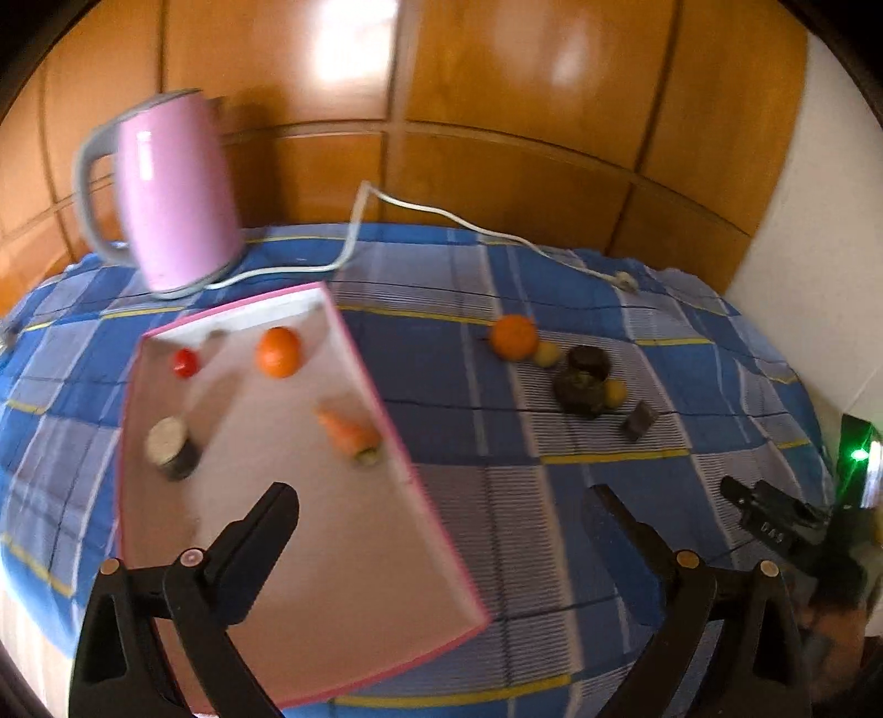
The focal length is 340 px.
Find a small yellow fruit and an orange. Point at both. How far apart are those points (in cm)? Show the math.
Small yellow fruit: at (614, 387), depth: about 27.2 cm
Orange: at (513, 332), depth: about 28.5 cm
Offset in the image plane: about 10.3 cm
Depth offset = 28.5 - 27.2 = 1.3 cm
Distance = sqrt(offset in the image plane^2 + depth offset^2) = sqrt(10.3^2 + 1.3^2) = 10.4 cm
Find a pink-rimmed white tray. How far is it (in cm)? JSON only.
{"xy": [369, 592], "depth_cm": 15.7}
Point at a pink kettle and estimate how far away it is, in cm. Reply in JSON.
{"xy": [179, 220], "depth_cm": 25.3}
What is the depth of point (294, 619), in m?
0.14
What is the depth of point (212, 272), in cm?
31.7
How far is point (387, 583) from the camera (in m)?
0.16
